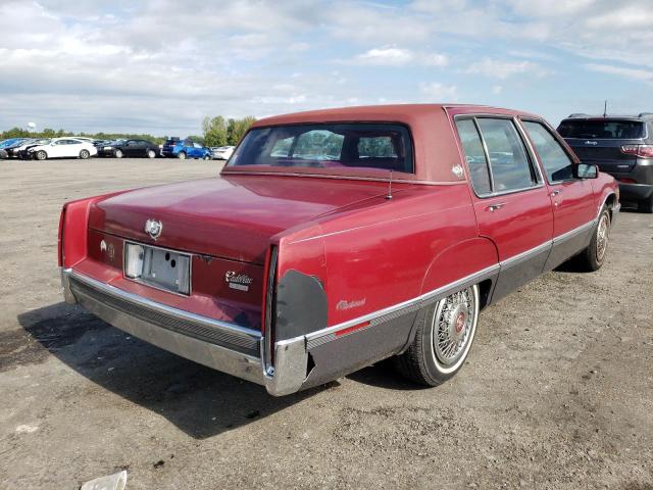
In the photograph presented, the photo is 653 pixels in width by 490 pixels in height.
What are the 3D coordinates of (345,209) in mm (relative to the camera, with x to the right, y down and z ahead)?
(92, -172, 2699)

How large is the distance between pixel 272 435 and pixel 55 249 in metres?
5.33

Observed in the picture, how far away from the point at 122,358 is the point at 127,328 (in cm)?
87

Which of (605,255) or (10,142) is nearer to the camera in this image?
(605,255)

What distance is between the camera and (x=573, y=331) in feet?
13.9

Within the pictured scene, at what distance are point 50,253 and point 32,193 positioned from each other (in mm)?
8250

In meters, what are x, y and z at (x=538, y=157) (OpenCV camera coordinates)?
(1.67, -0.69, 4.34)

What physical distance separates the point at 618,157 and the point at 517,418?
25.5ft

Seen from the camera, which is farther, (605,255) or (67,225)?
(605,255)

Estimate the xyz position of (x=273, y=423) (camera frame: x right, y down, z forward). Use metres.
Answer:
(-0.28, 0.94, 2.91)

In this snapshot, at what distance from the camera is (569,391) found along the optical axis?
10.7 ft

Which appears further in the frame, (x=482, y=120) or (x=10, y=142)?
(x=10, y=142)

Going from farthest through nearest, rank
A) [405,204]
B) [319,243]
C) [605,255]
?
[605,255], [405,204], [319,243]

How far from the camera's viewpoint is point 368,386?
10.9 feet

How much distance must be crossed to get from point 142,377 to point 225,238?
1.40 meters

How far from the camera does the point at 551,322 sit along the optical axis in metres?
4.43

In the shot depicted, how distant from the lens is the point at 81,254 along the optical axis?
3391mm

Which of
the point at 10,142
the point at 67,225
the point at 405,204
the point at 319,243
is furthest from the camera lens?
the point at 10,142

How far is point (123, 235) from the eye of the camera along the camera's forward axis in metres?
3.07

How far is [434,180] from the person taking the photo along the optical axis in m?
3.21

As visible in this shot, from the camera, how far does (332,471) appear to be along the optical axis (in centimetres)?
249

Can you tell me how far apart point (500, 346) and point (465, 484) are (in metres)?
1.70

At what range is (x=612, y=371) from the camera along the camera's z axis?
3531mm
